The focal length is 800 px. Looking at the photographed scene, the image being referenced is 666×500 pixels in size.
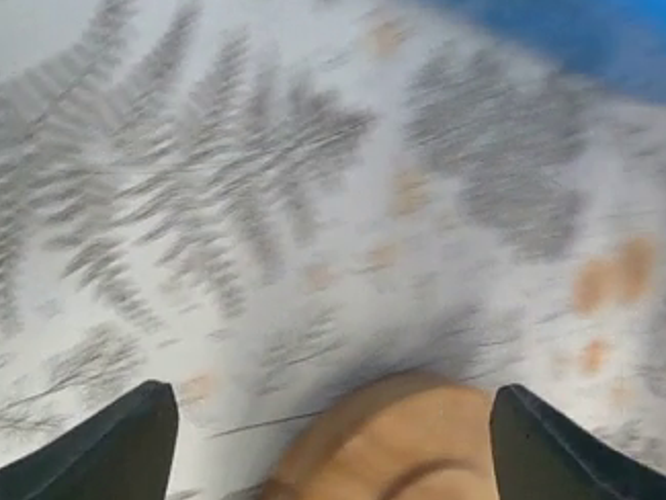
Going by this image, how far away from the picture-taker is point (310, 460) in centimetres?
27.8

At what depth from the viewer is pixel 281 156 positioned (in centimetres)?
27.2

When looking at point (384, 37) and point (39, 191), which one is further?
point (384, 37)

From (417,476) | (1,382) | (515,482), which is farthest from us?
(417,476)

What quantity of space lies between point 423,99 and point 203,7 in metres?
0.099

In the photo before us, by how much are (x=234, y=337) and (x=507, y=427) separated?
0.145 metres

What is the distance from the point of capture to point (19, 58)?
0.703 feet

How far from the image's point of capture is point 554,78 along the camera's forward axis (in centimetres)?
36.0

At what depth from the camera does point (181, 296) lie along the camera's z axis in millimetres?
253

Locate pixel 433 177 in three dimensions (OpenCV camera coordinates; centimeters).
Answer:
(4.0, -2.9, 31.9)

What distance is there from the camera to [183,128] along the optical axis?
24.7 centimetres

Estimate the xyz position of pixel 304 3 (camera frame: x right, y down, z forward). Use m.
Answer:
(-0.009, -0.082, 0.270)

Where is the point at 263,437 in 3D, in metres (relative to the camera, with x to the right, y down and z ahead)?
(-0.025, 0.067, 0.280)

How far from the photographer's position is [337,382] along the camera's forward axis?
0.983 ft

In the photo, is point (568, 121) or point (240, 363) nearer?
point (240, 363)

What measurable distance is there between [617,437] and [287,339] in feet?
0.814

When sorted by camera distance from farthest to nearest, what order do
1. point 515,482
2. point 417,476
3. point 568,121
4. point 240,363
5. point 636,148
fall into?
point 636,148, point 568,121, point 417,476, point 240,363, point 515,482

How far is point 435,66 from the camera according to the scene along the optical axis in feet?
1.024

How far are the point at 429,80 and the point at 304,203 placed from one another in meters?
0.075

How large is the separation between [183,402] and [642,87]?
0.252 metres

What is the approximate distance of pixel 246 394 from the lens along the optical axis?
274mm

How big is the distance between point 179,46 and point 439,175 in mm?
122
